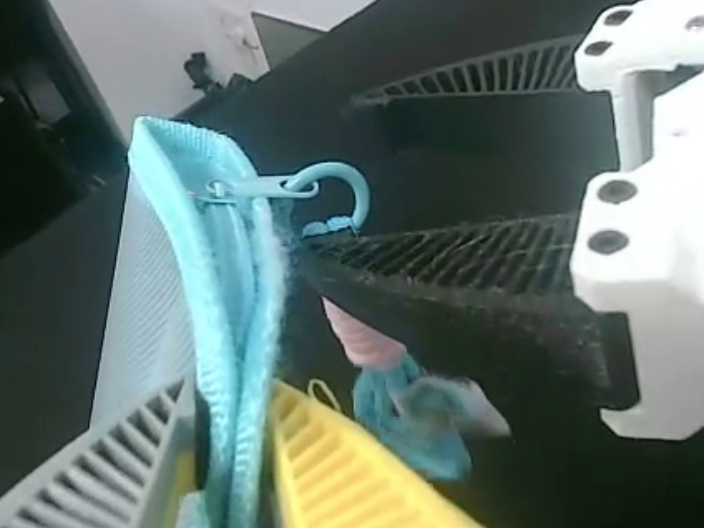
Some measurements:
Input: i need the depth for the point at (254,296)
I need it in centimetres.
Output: Around 14 centimetres
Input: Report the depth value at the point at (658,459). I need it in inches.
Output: Around 11 inches
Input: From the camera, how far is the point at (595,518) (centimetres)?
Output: Around 28 centimetres
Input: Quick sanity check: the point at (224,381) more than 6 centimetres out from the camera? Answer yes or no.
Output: Yes
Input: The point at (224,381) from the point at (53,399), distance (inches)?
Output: Around 12 inches
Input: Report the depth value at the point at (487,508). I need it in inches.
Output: Around 11 inches
